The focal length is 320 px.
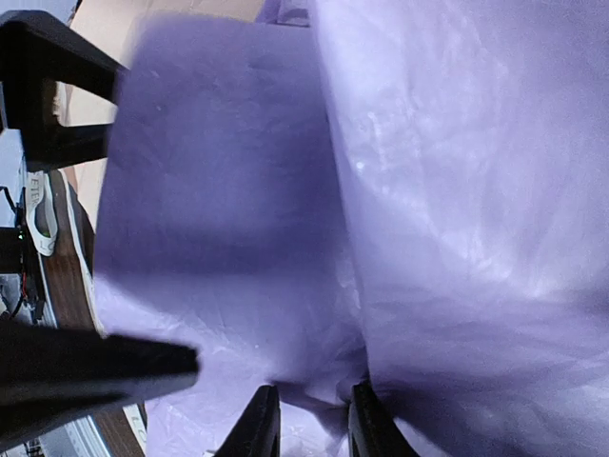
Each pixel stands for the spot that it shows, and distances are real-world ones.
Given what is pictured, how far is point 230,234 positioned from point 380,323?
4.6 centimetres

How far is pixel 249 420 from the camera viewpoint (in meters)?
0.071

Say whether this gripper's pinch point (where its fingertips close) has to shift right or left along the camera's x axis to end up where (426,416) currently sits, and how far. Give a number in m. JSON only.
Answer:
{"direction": "right", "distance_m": 0.030}

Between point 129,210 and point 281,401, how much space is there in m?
0.073

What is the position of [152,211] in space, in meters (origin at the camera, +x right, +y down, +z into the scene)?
(-0.044, -0.004, 0.084)

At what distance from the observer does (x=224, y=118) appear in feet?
0.279

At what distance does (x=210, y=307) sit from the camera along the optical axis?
0.086 metres

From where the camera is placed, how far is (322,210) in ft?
0.289

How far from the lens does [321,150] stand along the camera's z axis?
0.294 feet

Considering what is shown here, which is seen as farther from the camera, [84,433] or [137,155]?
[84,433]

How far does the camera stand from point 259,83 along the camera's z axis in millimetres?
85

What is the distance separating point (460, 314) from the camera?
66mm

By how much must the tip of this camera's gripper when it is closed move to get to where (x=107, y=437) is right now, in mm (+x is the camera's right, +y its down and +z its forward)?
(-181, 133, 113)

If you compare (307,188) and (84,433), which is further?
(84,433)

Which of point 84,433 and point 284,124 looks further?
point 84,433

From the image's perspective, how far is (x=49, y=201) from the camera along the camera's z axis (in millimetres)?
269

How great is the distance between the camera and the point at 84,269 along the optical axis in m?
0.209

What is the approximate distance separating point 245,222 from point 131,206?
3.4 centimetres

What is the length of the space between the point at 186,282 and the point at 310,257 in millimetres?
36

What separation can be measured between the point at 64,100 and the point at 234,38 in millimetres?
246

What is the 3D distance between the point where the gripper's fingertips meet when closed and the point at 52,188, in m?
0.341

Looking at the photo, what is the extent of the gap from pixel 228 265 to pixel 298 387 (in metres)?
0.042

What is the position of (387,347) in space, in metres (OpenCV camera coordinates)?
(0.020, 0.031, 0.076)

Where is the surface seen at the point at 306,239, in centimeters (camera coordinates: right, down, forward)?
(-0.1, 0.3, 8.6)

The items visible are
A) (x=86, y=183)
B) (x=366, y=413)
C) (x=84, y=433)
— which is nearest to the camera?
(x=366, y=413)

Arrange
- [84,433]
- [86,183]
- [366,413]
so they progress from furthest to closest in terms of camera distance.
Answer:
1. [84,433]
2. [86,183]
3. [366,413]

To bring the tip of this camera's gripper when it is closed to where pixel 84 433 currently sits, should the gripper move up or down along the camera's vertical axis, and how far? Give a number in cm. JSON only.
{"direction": "down", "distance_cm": 16.5}
